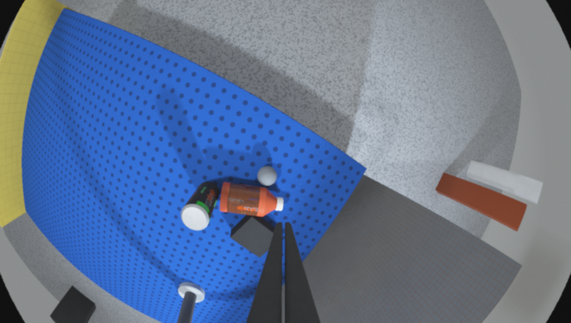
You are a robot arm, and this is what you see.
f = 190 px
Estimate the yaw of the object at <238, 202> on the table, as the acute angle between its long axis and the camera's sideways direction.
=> About 11°.
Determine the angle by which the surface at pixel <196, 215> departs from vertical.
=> About 90°.
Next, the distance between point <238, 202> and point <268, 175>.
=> About 0.082 m.
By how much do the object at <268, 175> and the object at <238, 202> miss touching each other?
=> About 0.005 m.
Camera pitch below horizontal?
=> About 74°.
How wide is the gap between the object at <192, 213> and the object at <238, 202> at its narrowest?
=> About 0.010 m.
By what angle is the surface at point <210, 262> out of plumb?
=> About 90°.
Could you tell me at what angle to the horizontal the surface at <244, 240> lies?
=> About 0°.
